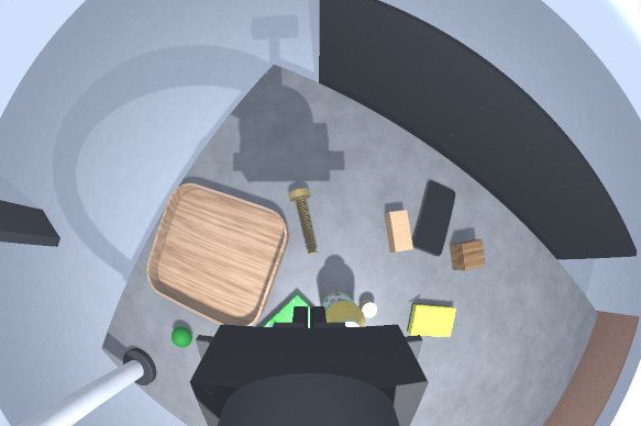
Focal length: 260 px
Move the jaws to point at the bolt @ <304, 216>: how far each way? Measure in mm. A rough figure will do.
left 9; up 21
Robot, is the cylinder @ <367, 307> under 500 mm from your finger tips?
yes
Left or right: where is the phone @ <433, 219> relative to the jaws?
right
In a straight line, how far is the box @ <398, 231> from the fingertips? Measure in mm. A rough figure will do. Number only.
300
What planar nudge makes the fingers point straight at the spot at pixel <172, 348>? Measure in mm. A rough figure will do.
left 288; down 247
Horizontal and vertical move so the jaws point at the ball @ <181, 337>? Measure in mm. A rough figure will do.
left 238; down 192
